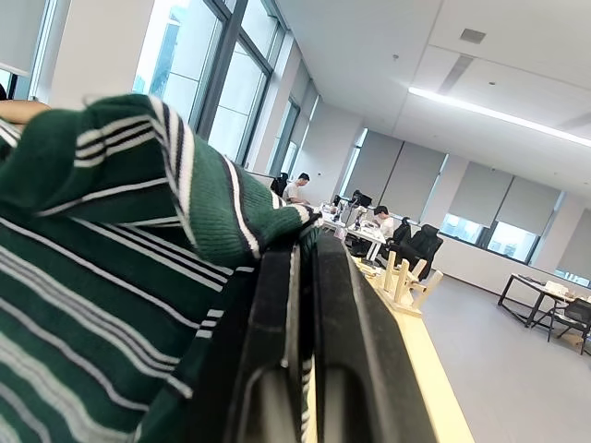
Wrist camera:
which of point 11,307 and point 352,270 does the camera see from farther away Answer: Point 11,307.
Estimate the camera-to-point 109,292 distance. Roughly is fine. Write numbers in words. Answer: Eleven centimetres.
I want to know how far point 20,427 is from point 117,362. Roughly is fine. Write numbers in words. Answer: Four centimetres.
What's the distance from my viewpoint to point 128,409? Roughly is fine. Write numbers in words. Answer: Nine centimetres.
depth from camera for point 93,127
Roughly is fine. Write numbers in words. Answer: Ten centimetres.
